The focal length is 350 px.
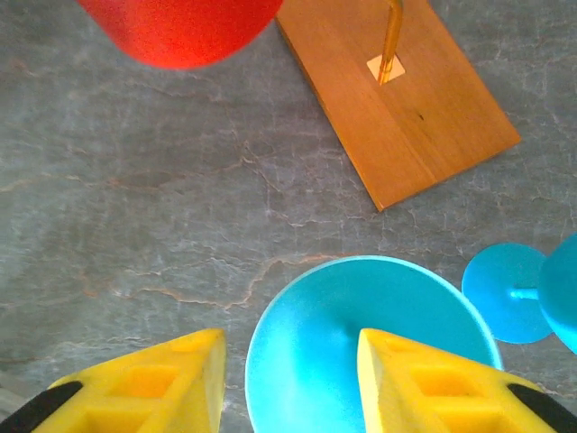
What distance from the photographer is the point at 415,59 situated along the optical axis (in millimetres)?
292

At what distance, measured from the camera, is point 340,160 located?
11.96 inches

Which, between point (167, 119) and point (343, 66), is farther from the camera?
point (167, 119)

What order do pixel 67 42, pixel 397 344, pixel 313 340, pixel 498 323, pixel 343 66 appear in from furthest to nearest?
pixel 67 42 → pixel 343 66 → pixel 498 323 → pixel 313 340 → pixel 397 344

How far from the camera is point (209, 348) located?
78 mm

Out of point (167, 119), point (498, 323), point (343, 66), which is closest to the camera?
point (498, 323)

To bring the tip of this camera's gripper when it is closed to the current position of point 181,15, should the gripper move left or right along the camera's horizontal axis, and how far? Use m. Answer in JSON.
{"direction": "left", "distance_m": 0.037}

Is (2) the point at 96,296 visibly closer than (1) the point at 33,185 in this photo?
Yes

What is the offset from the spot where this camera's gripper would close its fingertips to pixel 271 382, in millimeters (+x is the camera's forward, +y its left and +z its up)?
(37, 8, -27)

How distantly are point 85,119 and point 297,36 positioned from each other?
21.9 cm

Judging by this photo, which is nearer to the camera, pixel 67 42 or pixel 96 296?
pixel 96 296

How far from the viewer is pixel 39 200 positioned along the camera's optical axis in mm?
330

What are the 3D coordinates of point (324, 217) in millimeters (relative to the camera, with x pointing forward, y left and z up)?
(296, -27, -4)

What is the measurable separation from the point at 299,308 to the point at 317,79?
0.225m

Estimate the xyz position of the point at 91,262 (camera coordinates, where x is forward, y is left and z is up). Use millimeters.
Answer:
(312, 179, -44)

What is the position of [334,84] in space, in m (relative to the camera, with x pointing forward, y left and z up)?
(0.296, -0.036, 0.109)

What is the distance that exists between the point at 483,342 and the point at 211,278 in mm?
224

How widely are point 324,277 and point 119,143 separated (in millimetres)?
283

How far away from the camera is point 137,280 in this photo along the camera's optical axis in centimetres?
30.4

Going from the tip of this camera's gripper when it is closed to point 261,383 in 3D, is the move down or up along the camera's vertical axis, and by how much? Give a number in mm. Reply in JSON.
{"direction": "down", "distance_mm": 26}

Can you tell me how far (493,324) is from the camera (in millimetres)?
263

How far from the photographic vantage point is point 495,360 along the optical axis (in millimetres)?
114

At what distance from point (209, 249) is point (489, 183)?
0.782 ft

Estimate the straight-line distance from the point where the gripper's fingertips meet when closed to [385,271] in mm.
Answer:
50

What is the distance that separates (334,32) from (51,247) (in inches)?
12.58

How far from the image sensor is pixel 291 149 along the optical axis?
12.23 inches

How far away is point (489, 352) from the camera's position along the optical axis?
0.377ft
